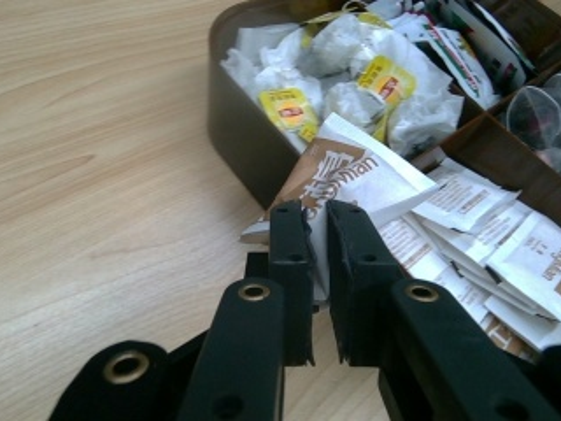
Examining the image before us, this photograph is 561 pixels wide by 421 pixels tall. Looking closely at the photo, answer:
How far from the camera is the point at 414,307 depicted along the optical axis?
0.07 m

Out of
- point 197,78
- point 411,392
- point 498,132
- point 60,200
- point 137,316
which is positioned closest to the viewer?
point 411,392

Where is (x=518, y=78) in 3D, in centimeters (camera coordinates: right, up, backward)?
(16.2, 9.1, -26.0)

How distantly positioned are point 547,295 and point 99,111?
265 millimetres

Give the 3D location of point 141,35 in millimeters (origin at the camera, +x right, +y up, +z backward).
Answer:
(-101, 126, -273)

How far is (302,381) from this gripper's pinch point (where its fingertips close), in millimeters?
100

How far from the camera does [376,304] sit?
78mm

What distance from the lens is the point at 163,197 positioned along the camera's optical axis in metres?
0.21

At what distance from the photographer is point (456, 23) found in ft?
0.92

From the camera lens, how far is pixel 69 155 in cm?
21.4

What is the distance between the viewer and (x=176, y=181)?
221 millimetres

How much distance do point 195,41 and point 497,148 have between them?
219 millimetres

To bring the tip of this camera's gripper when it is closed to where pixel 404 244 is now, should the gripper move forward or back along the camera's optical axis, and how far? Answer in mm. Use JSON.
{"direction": "forward", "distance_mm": 92}

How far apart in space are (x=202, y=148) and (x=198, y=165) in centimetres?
1.4

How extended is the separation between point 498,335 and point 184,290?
0.16 metres

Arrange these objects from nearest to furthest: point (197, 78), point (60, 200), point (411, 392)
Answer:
1. point (411, 392)
2. point (60, 200)
3. point (197, 78)

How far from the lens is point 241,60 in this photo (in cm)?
21.6

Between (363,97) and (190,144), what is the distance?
4.22 inches

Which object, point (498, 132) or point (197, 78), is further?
point (197, 78)

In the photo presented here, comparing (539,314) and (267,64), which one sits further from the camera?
(267,64)

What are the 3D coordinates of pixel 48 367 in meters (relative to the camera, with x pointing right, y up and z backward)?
(-0.101, -0.068, -0.162)

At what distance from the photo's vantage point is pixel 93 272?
0.609ft

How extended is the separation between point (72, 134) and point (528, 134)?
28.0 centimetres

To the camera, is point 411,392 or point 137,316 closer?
point 411,392

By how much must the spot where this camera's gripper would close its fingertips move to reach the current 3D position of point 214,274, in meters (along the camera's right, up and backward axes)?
(-0.043, -0.026, -0.084)

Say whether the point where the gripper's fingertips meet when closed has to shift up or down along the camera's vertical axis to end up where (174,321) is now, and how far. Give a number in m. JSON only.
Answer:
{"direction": "down", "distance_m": 0.046}

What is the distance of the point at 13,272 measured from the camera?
178 millimetres
